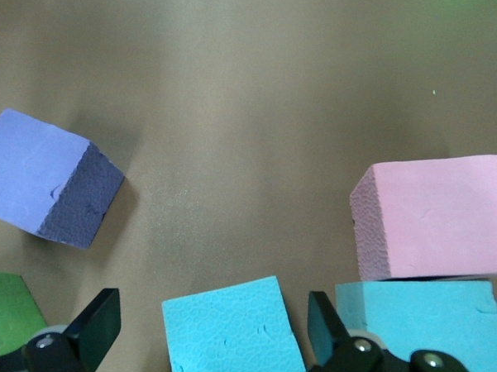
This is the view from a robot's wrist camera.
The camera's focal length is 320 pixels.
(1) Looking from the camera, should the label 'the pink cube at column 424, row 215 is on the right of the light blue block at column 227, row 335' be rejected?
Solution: No
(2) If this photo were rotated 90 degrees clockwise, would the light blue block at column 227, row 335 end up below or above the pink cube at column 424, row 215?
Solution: Above
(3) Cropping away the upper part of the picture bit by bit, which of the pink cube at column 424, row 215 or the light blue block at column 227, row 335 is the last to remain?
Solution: The light blue block
